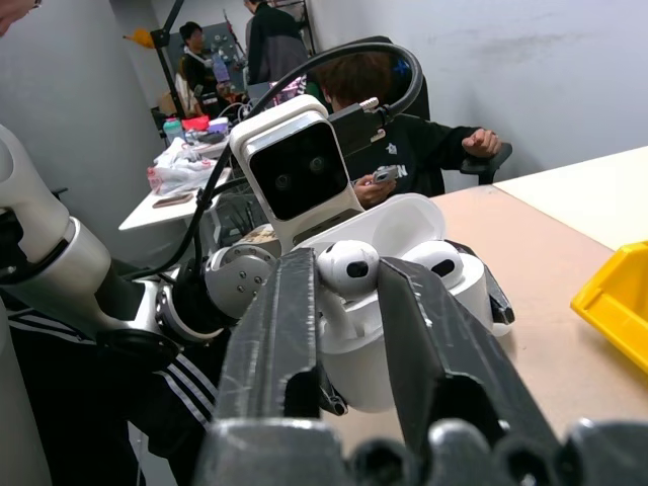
<question>What's the depth of the surface at [579, 254] in this frame? Tell me briefly.</question>
<answer>Along the camera's viewing axis, the surface at [579, 254] is 441 millimeters out.</answer>
<question>Where along the depth axis is the surface at [569, 390], counting from the camera? Tell me briefly.</question>
<answer>Relative to the camera, the surface at [569, 390] sits at a depth of 286 millimeters.</answer>
<question>What's the depth of the surface at [587, 74] in this frame? Tell me briefly.</question>
<answer>Relative to the camera, the surface at [587, 74] sits at a depth of 892 millimeters.</answer>
